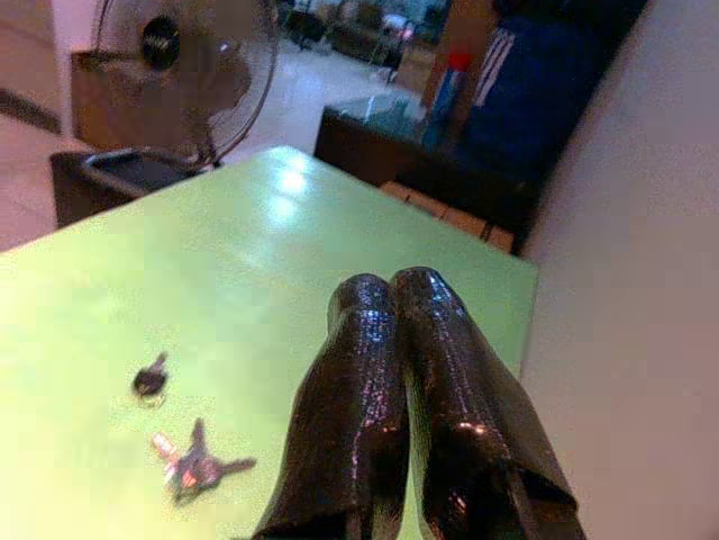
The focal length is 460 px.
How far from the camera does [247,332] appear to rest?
0.390 m

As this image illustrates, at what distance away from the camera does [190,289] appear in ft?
1.353

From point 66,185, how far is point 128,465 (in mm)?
876

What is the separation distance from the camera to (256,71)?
0.826m

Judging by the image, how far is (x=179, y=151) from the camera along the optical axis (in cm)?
96.1

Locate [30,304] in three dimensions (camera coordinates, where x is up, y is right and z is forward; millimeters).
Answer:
(-28, -256, 349)

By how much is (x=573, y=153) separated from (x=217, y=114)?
70.7 cm

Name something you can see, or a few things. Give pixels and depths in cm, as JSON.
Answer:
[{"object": "keys", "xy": [193, 464], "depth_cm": 28.5}]

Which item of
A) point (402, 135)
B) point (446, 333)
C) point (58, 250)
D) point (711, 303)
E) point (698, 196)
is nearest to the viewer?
point (446, 333)

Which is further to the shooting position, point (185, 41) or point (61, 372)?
point (185, 41)

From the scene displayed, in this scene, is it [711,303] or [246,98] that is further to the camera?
[246,98]

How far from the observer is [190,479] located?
0.908ft

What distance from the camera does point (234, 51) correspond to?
0.832 m

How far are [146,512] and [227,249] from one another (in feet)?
0.886

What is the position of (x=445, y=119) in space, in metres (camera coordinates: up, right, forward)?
(0.396, 0.227, 1.206)

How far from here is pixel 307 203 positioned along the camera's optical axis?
1.994ft

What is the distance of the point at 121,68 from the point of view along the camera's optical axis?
0.875m

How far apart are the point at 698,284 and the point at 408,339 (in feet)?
0.790
